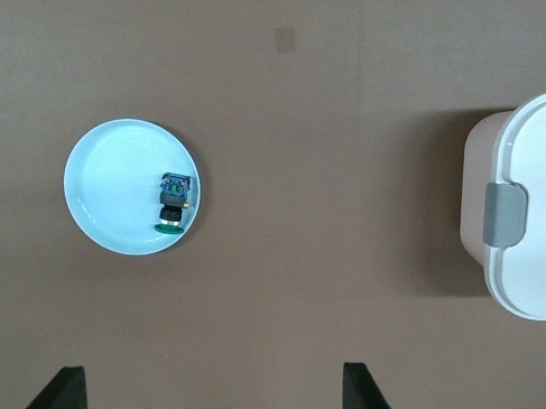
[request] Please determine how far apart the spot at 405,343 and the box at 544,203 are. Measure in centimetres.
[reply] ~28.4 centimetres
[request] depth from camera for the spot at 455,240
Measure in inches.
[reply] ~24.0 inches
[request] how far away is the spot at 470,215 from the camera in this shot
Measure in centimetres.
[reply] ~54.7 centimetres
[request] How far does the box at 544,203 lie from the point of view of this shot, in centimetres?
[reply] ~45.8 centimetres
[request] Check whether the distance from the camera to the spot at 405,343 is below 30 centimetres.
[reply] no
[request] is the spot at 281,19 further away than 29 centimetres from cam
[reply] yes
